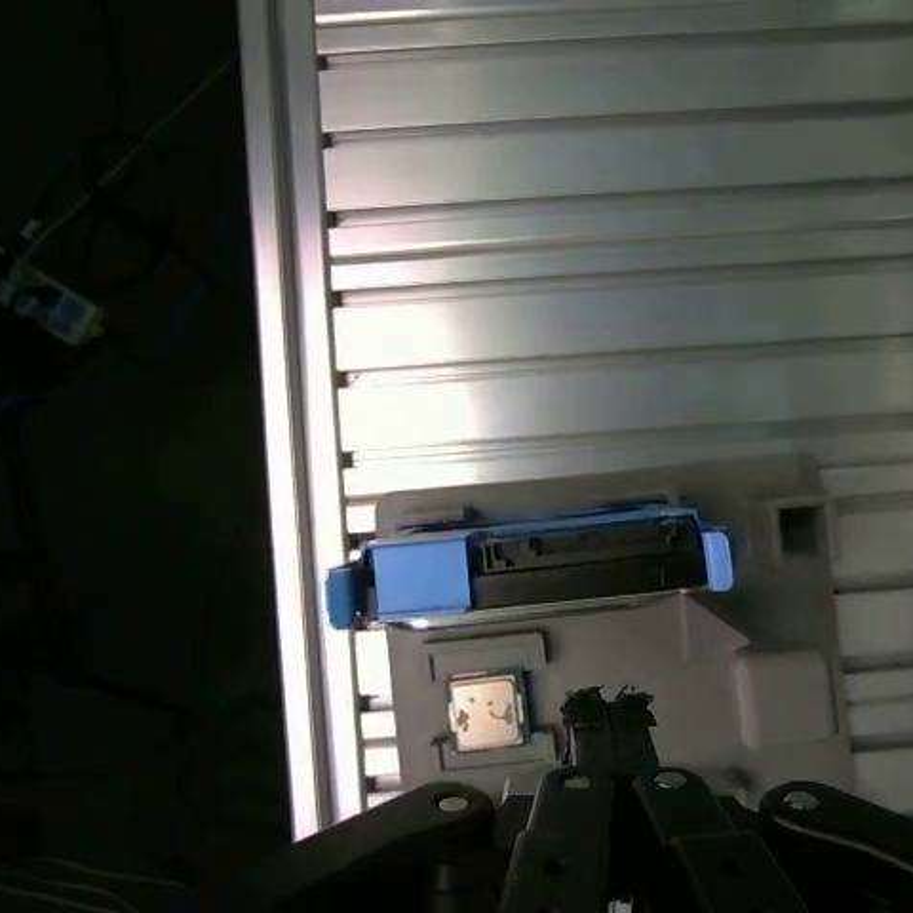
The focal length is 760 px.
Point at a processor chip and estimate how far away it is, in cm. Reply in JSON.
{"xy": [485, 712], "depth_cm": 34.9}
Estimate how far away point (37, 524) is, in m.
1.16
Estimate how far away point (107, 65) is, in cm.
118.4
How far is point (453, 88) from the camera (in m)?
0.37
